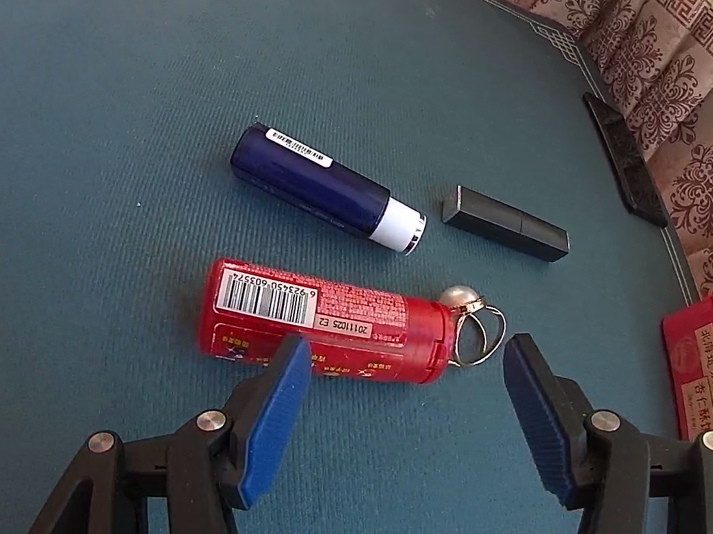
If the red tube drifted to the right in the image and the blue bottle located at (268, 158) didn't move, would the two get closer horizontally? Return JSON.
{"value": "no"}
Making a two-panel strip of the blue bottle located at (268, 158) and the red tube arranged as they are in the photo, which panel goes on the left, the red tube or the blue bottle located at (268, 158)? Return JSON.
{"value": "the blue bottle"}
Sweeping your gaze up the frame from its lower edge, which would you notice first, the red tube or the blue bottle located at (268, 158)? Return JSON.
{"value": "the red tube"}
